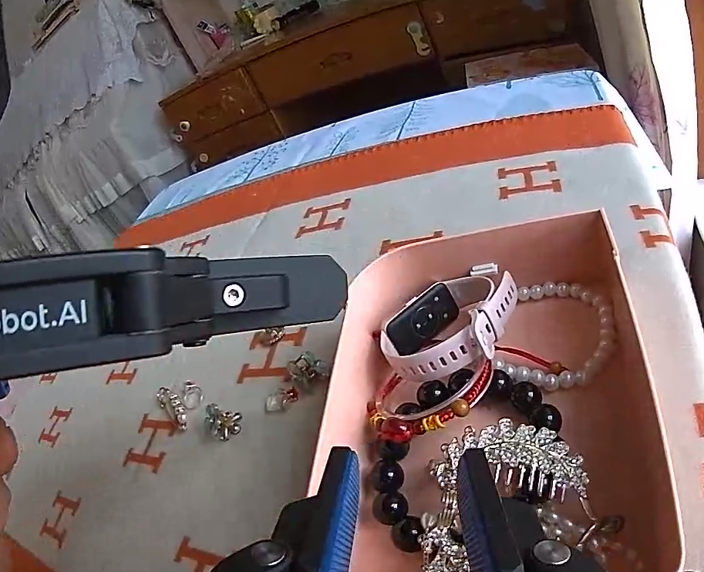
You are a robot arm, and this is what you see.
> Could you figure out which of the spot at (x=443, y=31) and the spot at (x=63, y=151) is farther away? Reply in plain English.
It would be the spot at (x=63, y=151).
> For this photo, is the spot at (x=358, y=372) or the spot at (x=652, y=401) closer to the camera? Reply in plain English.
The spot at (x=652, y=401) is in front.
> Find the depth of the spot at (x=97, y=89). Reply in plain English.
The camera is 1384 millimetres from the spot at (x=97, y=89).
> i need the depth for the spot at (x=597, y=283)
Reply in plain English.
Around 225 millimetres.
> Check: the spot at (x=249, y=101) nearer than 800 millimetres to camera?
No
